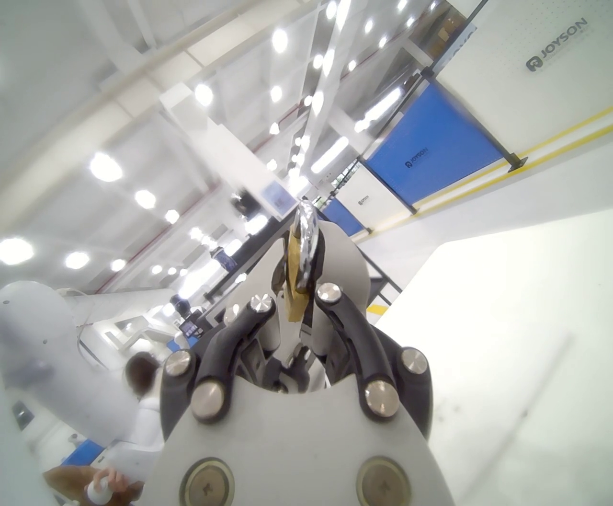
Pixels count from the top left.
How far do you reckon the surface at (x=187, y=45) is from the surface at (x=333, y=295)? 3.98m
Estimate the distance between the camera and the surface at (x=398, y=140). 2.70m
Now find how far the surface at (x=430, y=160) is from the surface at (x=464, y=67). 1.01m
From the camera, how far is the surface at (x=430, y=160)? 2.61m
